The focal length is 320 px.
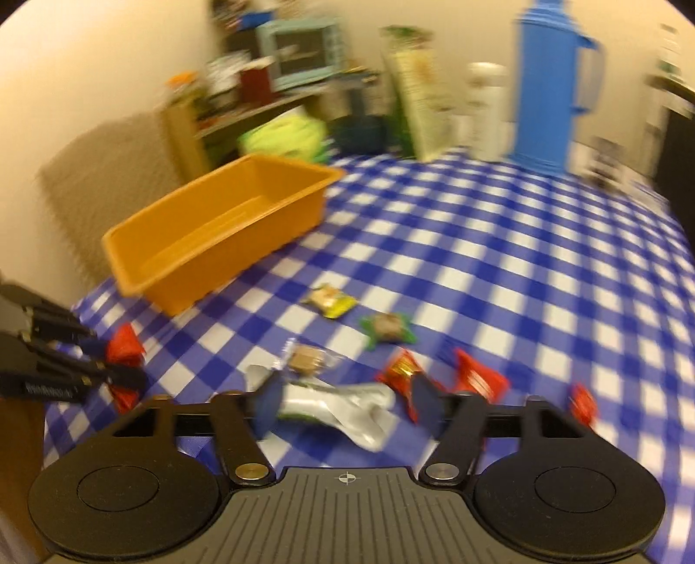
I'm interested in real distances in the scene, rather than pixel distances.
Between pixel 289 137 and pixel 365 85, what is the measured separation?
16.3 cm

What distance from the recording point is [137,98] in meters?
0.824

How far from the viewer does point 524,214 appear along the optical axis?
0.380m

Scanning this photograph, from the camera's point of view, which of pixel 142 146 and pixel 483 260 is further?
pixel 142 146

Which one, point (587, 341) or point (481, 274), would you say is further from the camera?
point (481, 274)

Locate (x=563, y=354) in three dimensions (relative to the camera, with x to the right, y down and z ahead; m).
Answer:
(0.184, 0.045, 0.228)

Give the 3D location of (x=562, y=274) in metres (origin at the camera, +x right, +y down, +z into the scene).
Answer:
(0.233, -0.028, 0.294)

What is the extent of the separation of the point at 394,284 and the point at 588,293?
0.691ft

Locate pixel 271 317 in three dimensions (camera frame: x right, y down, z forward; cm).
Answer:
(-6.8, 1.6, 29.5)

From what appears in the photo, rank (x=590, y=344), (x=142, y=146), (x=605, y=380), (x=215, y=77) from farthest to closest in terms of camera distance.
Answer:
(x=215, y=77) → (x=142, y=146) → (x=590, y=344) → (x=605, y=380)

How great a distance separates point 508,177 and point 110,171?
3.258 ft

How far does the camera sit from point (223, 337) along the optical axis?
0.284m

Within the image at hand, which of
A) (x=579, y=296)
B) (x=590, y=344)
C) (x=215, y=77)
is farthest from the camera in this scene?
(x=215, y=77)

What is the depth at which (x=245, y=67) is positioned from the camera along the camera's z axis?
886 mm

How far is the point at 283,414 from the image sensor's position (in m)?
0.204

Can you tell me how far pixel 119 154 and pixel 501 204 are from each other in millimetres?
970

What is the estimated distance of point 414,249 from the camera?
0.343 meters

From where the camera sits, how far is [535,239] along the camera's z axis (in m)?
0.341

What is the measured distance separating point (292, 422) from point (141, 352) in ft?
0.437

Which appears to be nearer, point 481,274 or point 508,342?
point 508,342

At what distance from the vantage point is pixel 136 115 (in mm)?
698

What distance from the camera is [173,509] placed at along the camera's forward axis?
42 millimetres
